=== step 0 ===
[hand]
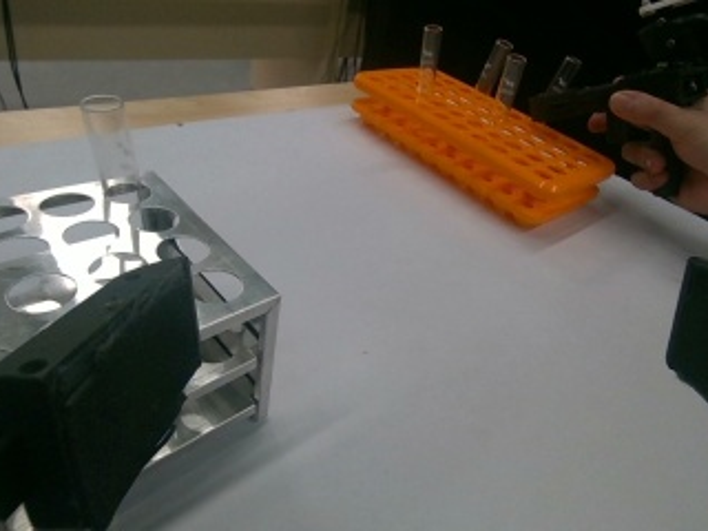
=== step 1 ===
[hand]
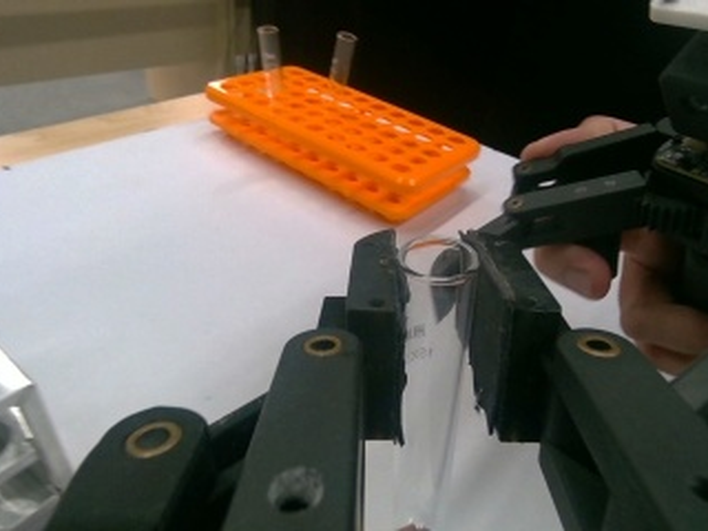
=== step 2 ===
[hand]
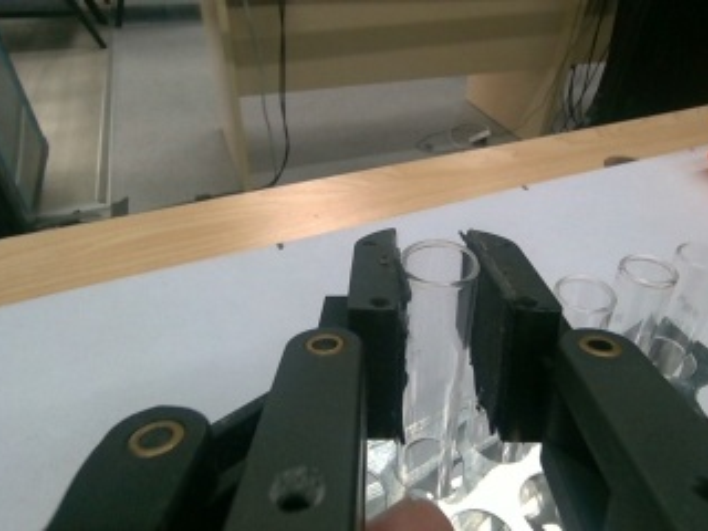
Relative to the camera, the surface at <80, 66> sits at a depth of 2641 millimetres.
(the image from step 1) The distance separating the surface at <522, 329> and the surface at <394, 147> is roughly 344 millimetres.
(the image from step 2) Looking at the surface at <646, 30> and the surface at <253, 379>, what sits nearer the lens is the surface at <253, 379>.
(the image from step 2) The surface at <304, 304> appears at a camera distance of 275 millimetres.
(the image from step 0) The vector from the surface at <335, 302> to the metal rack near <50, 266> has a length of 152 millimetres.
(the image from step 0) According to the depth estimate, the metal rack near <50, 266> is 166 millimetres from the camera.
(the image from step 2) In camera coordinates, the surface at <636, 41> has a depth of 1224 millimetres.
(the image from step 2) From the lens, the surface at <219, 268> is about 298 millimetres away.
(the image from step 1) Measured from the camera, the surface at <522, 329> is 74 millimetres away.
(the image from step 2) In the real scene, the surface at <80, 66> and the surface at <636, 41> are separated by 2673 millimetres, point to point.
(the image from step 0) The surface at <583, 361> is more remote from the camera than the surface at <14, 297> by 130 millimetres.
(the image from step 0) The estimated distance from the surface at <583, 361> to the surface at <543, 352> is 26 millimetres.
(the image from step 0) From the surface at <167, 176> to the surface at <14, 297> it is 221 millimetres.
